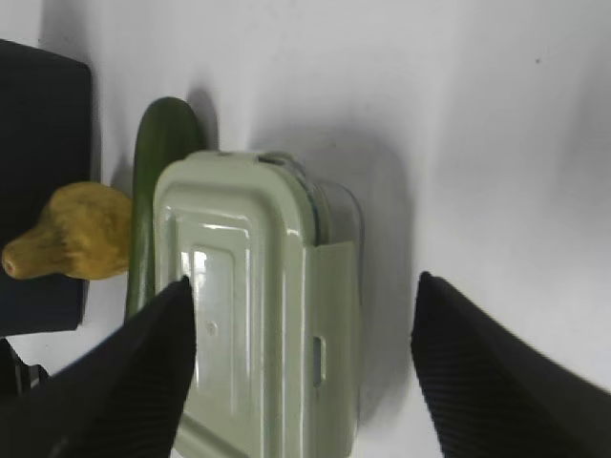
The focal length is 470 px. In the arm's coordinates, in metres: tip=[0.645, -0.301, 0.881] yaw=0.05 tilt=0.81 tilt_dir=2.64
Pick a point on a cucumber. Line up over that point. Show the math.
Cucumber: at (170, 133)
Spot straight below the gripper: (445, 268)
Offset right in the image ≈ -0.151 m
Offset up in the image ≈ 0.065 m
Image right, in the arm's axes = (cos(yaw), sin(yaw)) = (cos(0.05), sin(0.05)) = (0.999, 0.050)
Image up, in the arm's axes = (-sin(yaw), cos(yaw)) = (-0.050, 0.999)
Move = offset right × image right + offset up × image up = -0.151 × (0.999, 0.050) + 0.065 × (-0.050, 0.999) = (-0.154, 0.057) m
Target = tip + move = (0.645, -0.301) + (-0.154, 0.057) = (0.491, -0.244) m
Distance to move = √((-0.154)² + 0.057²) = 0.164 m
Lined up to begin with (within 0.02 m)? 0.164 ≥ 0.02, so no
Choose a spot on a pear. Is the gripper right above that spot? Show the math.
Pear: at (79, 238)
Spot straight below the gripper: (445, 268)
Offset right in the image ≈ -0.225 m
Offset up in the image ≈ 0.002 m
Image right, in the arm's axes = (cos(yaw), sin(yaw)) = (cos(0.05), sin(0.05)) = (0.999, 0.050)
Image up, in the arm's axes = (-sin(yaw), cos(yaw)) = (-0.050, 0.999)
Move = offset right × image right + offset up × image up = -0.225 × (0.999, 0.050) + 0.002 × (-0.050, 0.999) = (-0.225, -0.009) m
Target = tip + move = (0.645, -0.301) + (-0.225, -0.009) = (0.420, -0.310) m
Distance to move = √((-0.225)² + (-0.009)²) = 0.225 m
Lined up (within 0.02 m)? 0.225 ≥ 0.02, so no
